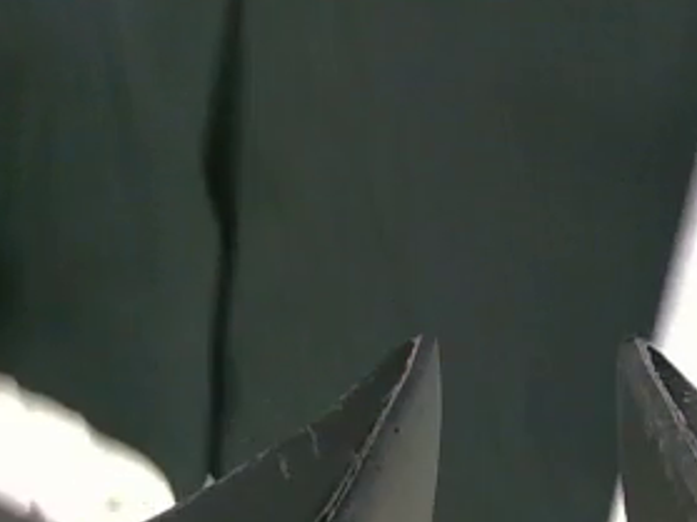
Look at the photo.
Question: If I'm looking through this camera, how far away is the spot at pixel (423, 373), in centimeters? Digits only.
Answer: 12.7

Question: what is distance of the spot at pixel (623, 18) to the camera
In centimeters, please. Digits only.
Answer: 19.2

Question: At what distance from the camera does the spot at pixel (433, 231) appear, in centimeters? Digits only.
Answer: 24.3

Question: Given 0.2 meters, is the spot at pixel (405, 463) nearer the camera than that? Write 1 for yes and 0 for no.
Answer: 1

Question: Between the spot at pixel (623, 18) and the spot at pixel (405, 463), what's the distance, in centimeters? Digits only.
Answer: 11.9

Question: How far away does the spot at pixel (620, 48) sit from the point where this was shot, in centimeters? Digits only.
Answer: 19.5

